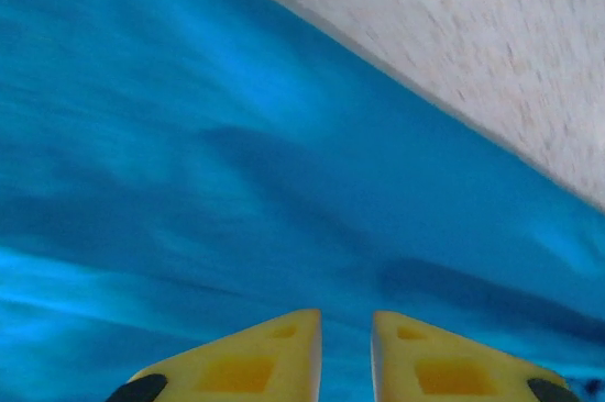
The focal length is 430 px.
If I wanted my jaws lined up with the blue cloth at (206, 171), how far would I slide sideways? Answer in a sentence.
Seen from the wrist camera, the blue cloth is offset from the fingertips by 2 inches left.
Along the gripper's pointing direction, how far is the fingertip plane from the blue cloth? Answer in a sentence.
Measured along the approach axis, the fingertips are short of the blue cloth by 3 inches.
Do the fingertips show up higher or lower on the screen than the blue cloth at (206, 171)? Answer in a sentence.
In the picture, the fingertips appear lower than the blue cloth at (206, 171).
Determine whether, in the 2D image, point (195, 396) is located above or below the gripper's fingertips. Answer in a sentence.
Point (195, 396) appears below the gripper's fingertips in the 2D image.
